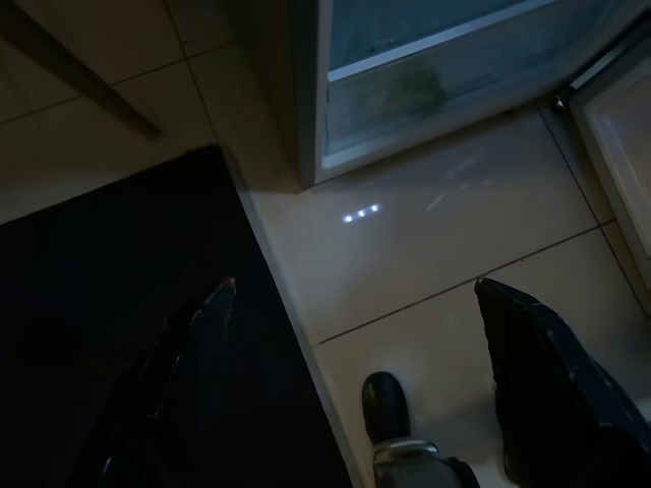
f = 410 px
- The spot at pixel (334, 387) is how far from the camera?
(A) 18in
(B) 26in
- B
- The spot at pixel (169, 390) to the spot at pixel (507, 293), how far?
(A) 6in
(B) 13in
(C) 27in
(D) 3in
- D
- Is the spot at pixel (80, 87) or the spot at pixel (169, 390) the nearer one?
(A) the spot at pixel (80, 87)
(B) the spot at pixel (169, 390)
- B
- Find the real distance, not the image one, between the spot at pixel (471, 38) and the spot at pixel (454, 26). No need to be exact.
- 1in.
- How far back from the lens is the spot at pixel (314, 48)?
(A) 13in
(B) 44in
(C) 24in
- A
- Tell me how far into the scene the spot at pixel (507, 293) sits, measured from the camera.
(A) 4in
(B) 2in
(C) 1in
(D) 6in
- A
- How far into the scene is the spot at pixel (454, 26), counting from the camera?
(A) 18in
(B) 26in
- A
